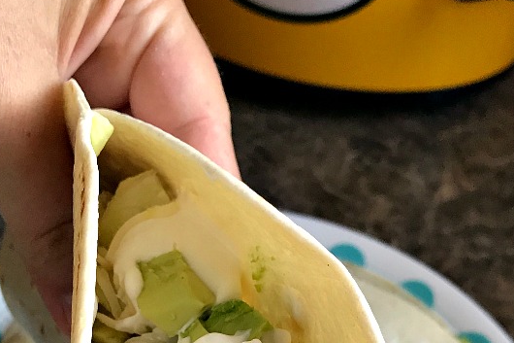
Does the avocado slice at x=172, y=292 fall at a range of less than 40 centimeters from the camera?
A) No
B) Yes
B) Yes
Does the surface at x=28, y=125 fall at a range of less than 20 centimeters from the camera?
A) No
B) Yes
A) No
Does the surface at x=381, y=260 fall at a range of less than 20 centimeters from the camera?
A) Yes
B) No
B) No
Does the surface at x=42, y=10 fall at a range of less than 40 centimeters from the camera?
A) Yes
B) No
A) Yes
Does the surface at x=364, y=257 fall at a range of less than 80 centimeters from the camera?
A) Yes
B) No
A) Yes
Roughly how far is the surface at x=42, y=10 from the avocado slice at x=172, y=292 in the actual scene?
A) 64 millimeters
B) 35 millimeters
A) 64 millimeters
